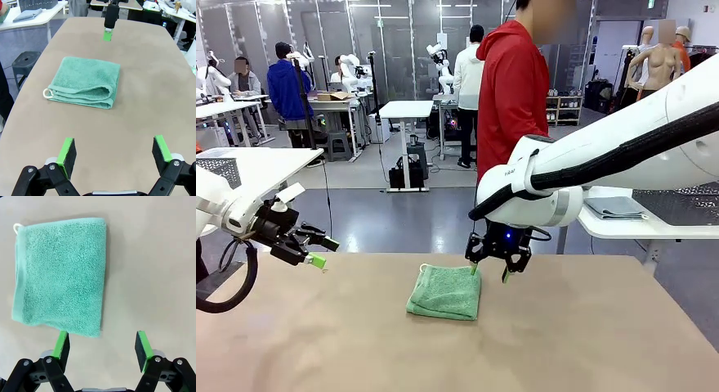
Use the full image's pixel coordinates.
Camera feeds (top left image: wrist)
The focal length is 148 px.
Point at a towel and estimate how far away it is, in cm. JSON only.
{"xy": [85, 81], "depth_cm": 40.6}
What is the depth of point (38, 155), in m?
0.273
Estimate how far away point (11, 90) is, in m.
1.475
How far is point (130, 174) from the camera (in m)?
0.274
